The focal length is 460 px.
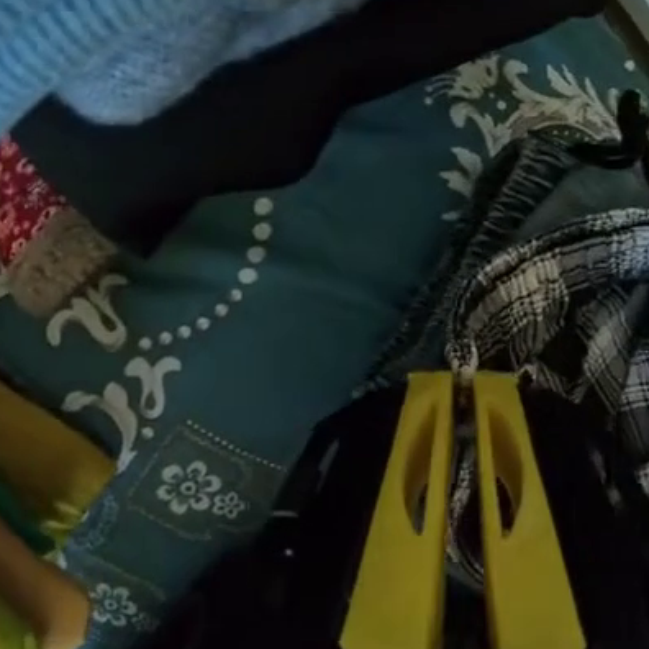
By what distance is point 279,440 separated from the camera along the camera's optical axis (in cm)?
38.0

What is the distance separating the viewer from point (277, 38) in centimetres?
15.5

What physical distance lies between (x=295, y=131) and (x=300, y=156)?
0.012m

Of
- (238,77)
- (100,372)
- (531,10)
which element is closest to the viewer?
(238,77)

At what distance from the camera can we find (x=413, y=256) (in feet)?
1.264

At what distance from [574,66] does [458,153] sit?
185mm

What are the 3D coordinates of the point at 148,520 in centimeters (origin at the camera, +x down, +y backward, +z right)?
(15.7, -36.4, -15.8)

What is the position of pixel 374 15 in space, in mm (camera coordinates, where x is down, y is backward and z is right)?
(-131, -173, 12)

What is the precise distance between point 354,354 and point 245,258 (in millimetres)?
118

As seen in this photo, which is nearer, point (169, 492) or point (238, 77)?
point (238, 77)

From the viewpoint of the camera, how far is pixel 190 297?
359mm

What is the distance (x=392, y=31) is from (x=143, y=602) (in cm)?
46.1

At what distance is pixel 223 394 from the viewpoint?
0.369 meters

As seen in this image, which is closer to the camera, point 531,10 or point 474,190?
point 531,10

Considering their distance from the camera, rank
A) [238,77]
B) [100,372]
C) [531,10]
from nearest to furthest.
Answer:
1. [238,77]
2. [531,10]
3. [100,372]

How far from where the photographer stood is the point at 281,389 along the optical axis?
0.377m

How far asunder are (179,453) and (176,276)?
0.138 m

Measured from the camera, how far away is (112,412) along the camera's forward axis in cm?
35.3

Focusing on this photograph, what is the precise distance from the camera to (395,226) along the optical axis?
1.252 ft

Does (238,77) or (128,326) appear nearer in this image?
(238,77)

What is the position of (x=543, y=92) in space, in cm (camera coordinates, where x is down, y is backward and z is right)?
(-23.8, -39.2, 19.8)

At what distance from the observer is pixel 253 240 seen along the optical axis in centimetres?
36.4

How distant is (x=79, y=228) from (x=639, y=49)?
59.4 cm
